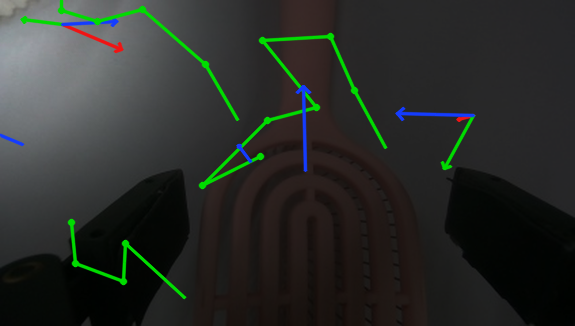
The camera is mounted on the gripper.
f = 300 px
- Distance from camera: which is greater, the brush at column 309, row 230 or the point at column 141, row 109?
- the point at column 141, row 109
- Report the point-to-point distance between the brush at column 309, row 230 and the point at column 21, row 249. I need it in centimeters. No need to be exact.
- approximately 12 cm
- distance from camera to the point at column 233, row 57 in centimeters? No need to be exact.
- approximately 15 cm
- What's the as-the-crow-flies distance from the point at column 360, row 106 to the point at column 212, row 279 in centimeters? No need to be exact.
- approximately 11 cm
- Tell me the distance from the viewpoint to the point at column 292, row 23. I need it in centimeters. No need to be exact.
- approximately 12 cm
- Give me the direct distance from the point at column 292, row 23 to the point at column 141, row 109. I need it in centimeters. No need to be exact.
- approximately 8 cm
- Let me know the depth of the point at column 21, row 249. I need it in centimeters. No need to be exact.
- approximately 12 cm
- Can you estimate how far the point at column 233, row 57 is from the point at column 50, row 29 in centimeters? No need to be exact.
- approximately 9 cm
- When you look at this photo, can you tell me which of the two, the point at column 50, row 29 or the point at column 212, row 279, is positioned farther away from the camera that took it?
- the point at column 50, row 29
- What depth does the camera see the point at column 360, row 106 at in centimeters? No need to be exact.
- approximately 15 cm
